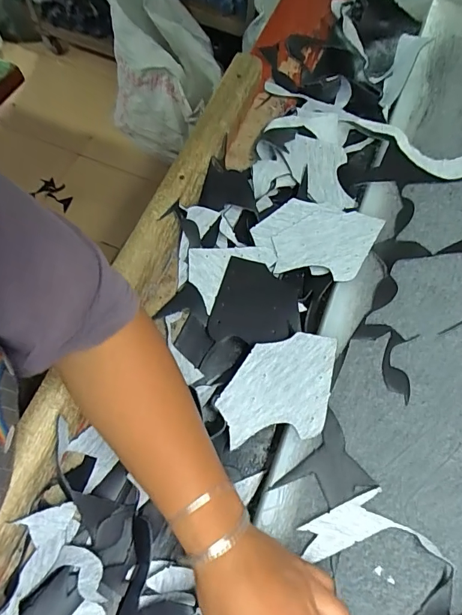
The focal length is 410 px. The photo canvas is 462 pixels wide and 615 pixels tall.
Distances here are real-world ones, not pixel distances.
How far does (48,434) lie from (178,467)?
0.450ft

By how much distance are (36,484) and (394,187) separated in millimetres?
517

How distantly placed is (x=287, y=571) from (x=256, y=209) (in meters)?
0.37

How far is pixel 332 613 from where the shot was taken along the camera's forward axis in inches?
11.92

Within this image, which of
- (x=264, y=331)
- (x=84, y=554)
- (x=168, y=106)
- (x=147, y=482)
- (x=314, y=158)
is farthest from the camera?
(x=168, y=106)

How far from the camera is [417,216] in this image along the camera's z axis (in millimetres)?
512

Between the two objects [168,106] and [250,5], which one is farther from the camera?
[168,106]

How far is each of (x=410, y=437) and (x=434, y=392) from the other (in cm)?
5.6

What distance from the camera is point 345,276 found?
472 millimetres

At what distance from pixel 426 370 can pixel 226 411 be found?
0.21 metres

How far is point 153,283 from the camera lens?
0.47 metres

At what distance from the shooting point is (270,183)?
20.00 inches

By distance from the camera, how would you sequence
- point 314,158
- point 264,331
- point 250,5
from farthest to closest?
1. point 250,5
2. point 314,158
3. point 264,331

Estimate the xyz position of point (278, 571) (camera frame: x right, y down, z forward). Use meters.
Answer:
(0.035, 0.195, 0.301)

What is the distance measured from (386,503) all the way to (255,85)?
543 millimetres

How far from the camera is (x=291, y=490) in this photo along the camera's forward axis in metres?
0.38

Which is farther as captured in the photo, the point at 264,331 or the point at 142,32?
the point at 142,32

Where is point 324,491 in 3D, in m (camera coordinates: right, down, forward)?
(0.087, 0.171, 0.377)

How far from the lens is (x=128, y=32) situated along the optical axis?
1238 millimetres

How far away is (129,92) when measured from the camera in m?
1.40

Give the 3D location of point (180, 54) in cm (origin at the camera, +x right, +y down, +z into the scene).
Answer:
(-16.8, -85.6, 140.1)

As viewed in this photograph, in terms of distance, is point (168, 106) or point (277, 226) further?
point (168, 106)

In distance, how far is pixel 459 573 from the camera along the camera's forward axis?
0.35 metres
